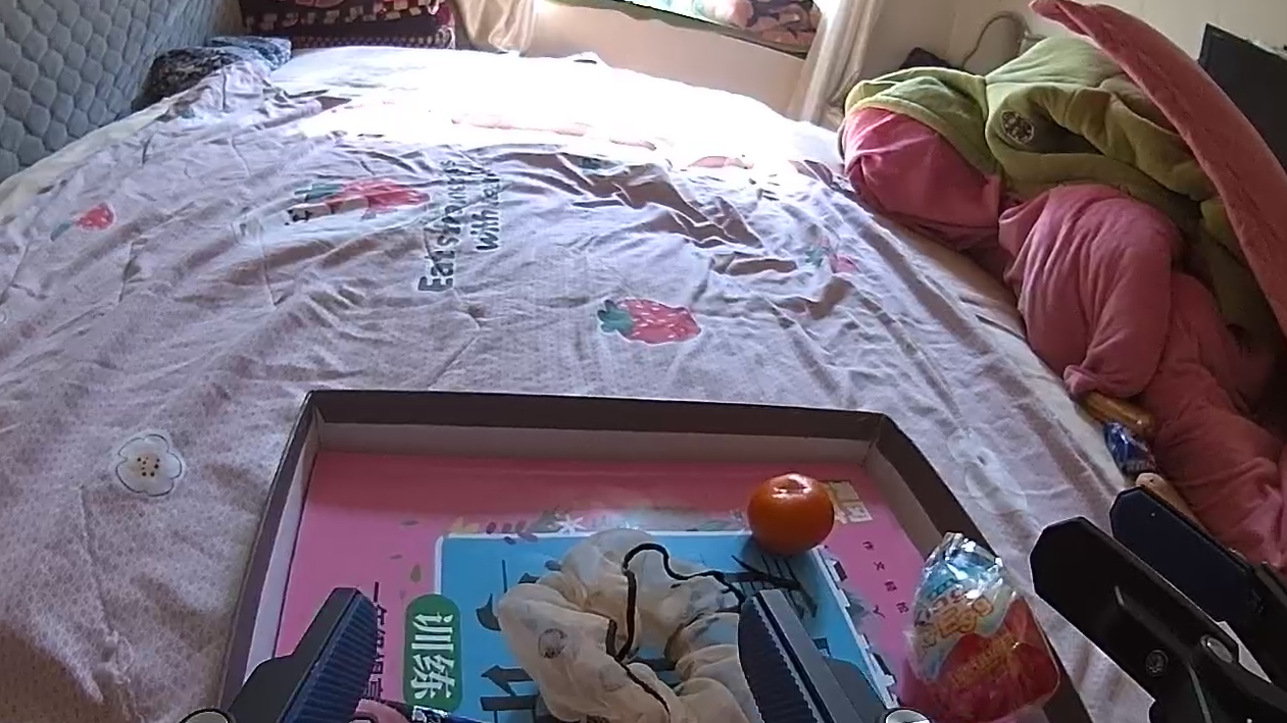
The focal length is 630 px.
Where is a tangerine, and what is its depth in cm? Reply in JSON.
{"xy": [789, 513], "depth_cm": 25.6}
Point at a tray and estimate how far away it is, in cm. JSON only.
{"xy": [271, 540], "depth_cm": 21.0}
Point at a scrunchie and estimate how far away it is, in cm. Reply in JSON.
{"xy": [626, 672], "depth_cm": 14.3}
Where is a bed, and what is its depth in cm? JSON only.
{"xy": [166, 303], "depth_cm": 33.0}
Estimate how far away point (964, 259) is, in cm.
75.9
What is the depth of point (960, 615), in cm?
18.9
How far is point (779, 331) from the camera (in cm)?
45.3
